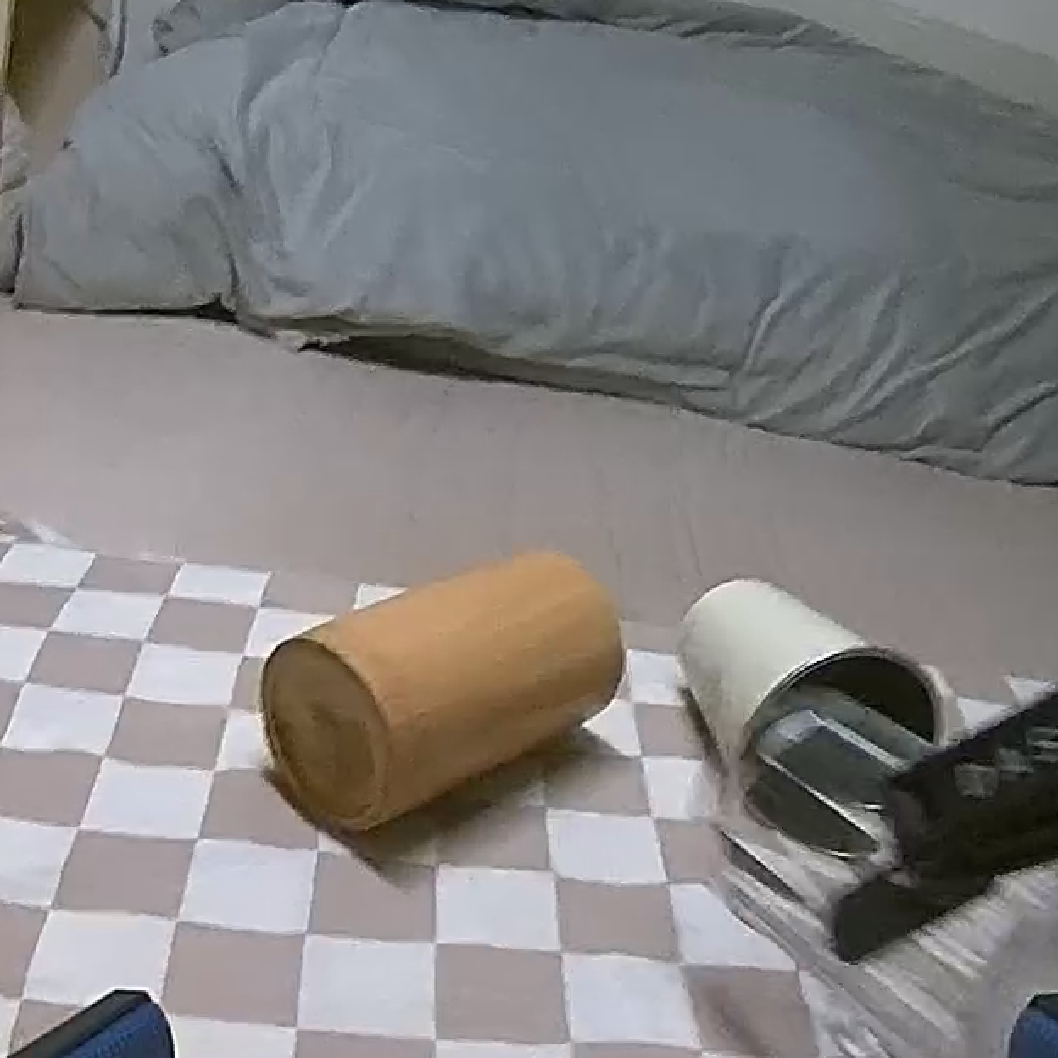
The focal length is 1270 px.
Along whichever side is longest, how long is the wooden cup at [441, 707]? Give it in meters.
0.137 meters end to end.
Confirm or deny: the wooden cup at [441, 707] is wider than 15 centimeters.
no
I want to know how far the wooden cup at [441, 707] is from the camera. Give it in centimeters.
40.8 centimeters from the camera.
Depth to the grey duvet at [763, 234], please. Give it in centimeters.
It's 109.4 centimeters away.
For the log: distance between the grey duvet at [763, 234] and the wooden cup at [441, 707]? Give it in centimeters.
It comes to 83.6 centimeters.
